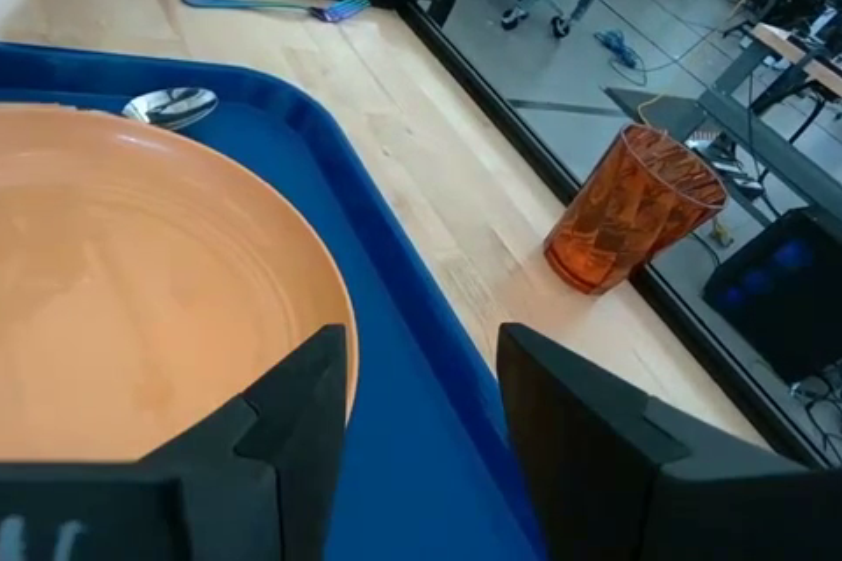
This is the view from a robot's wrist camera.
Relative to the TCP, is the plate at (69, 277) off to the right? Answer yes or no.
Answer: No
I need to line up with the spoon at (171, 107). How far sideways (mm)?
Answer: 136 millimeters left
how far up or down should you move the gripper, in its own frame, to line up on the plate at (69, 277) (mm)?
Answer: 50 millimeters down
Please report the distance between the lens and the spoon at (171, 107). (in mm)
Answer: ~363 millimeters
